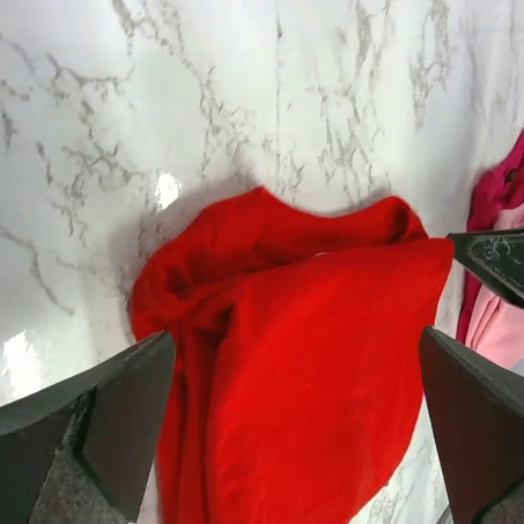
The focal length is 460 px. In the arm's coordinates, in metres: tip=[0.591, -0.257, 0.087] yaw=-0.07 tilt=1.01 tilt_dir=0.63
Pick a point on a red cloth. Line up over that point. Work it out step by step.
Red cloth: pixel (296, 393)
Where the gripper would land: (234, 315)
Gap right in the image: about 0.050 m
Gap up in the image: about -0.062 m
Image right, in the arm's axes = (cos(yaw), sin(yaw)) = (cos(-0.07), sin(-0.07)) = (0.998, -0.070)
Image up, in the arm's axes = (-sin(yaw), cos(yaw)) = (0.070, 0.998)
Move = gap right * image right + gap up * image up = 0.050 * (0.998, -0.070) + (-0.062) * (0.070, 0.998) = (0.046, -0.065) m
Target = tip + move = (0.591, -0.257) + (0.046, -0.065) = (0.637, -0.322) m
Distance to move = sqrt(0.046^2 + (-0.065)^2) = 0.080 m
Already lined up (within 0.02 m)? 0.080 >= 0.02, so no
